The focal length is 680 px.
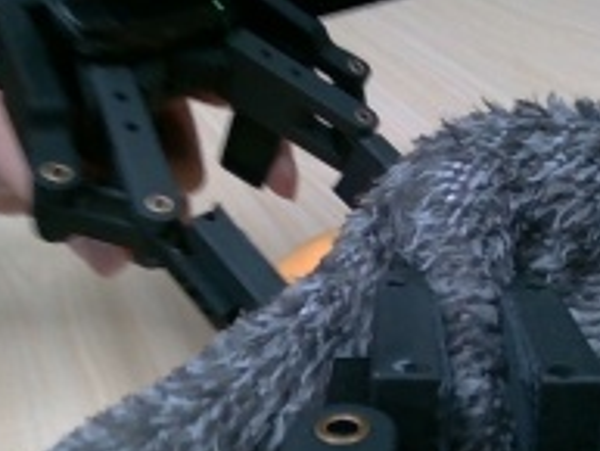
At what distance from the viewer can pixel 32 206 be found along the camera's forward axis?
163mm

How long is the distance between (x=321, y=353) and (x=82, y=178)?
0.321 ft

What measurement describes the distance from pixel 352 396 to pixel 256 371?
0.014 m

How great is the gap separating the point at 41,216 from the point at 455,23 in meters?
0.465

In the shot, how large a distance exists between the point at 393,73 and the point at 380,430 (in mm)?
453

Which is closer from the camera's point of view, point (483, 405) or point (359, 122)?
point (483, 405)

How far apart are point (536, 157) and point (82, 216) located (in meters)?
0.105

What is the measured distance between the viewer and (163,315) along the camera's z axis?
32.1cm

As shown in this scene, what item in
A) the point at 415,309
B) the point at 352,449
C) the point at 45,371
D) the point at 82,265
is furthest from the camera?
the point at 82,265

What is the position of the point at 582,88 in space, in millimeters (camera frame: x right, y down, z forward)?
(191, -93, 442)

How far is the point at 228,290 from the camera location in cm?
15.8

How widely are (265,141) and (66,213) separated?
8.6cm

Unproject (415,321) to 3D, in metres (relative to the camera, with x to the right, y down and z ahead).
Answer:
(0.014, 0.012, 0.082)

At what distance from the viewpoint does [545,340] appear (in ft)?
0.253

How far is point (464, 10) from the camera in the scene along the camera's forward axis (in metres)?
0.574

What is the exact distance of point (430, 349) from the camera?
2.99 inches

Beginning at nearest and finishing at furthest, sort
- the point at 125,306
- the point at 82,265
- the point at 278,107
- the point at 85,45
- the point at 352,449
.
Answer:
the point at 352,449 < the point at 85,45 < the point at 278,107 < the point at 125,306 < the point at 82,265

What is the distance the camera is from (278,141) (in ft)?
0.765

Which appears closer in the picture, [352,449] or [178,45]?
[352,449]

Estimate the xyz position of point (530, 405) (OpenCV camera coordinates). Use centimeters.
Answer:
(2.6, 2.0, 7.2)

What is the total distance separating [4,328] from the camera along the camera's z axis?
1.084 ft

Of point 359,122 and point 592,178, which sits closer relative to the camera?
point 592,178

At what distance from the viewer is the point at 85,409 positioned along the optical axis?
283 millimetres
